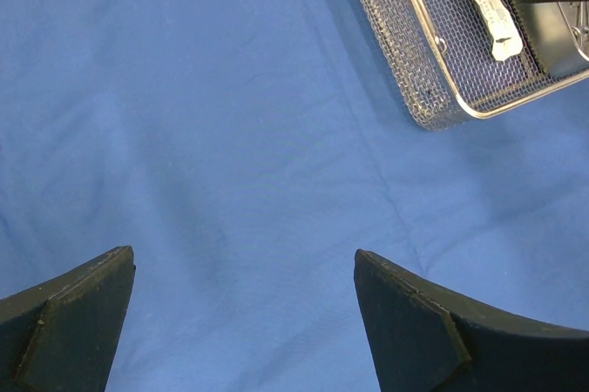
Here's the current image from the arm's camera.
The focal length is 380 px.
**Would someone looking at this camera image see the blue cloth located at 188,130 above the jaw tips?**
Yep.

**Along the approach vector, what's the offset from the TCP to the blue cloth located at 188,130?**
About 7.0 in along the axis.

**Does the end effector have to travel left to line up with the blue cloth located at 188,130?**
yep

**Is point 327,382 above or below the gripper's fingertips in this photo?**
In the photo, point 327,382 is below the gripper's fingertips.

